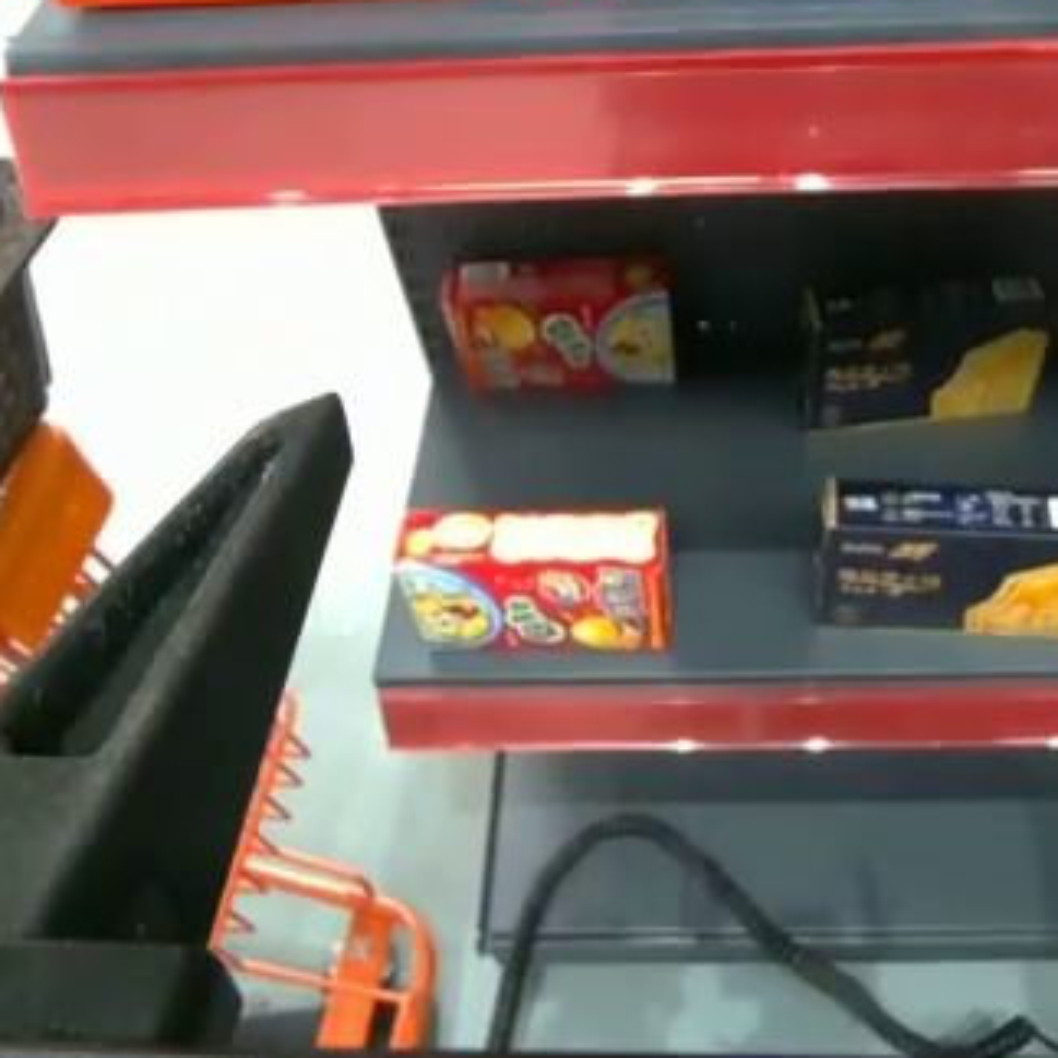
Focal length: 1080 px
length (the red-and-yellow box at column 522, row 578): 14.9 cm
